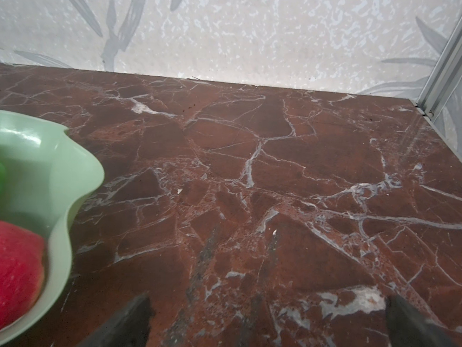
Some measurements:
For alignment with the fruit bowl at (54, 172), what lateral step should the arm take in cm?
Answer: left by 16.0 centimeters
